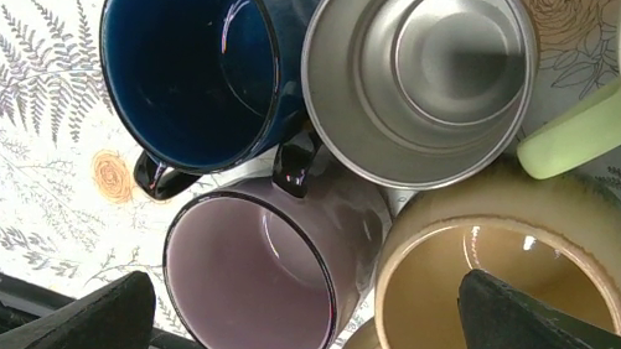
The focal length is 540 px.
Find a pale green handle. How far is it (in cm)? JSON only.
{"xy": [598, 125], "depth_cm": 15.2}
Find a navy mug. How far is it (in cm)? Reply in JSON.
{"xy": [210, 5], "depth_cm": 26.1}
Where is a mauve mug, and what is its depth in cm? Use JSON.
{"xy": [272, 251], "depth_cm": 30.4}
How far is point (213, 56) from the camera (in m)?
0.28
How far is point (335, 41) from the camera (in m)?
0.20
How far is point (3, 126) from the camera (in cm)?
41.0
